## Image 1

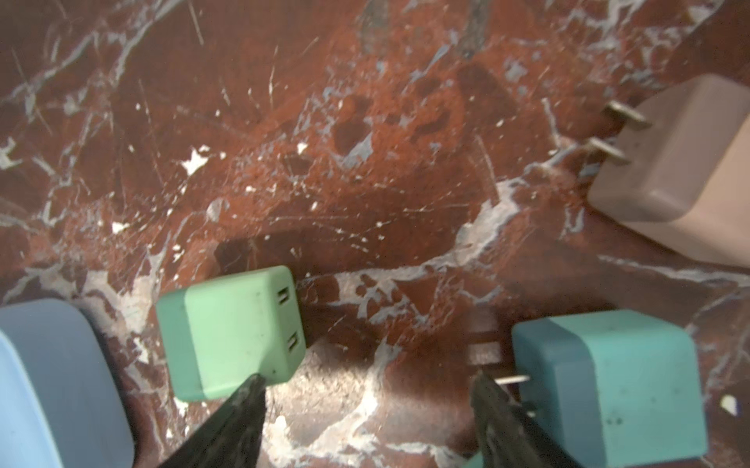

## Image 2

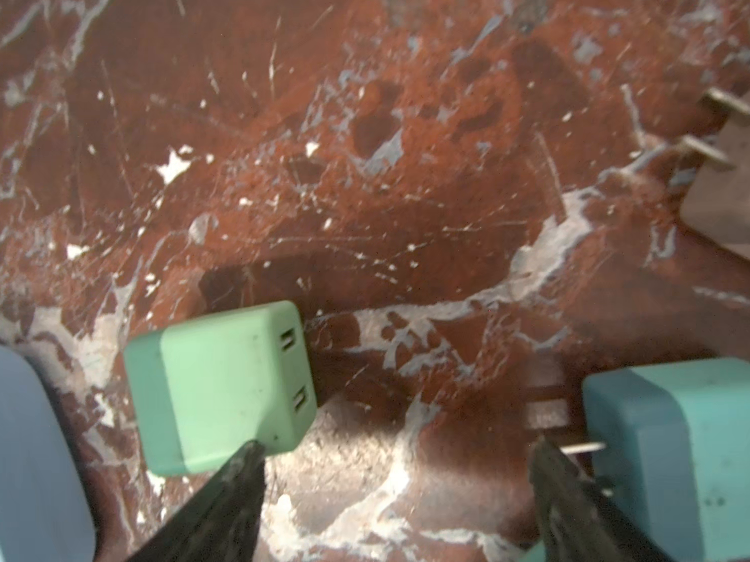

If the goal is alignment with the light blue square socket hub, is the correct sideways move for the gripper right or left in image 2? Right.
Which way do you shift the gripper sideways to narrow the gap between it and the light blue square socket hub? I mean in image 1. Right.
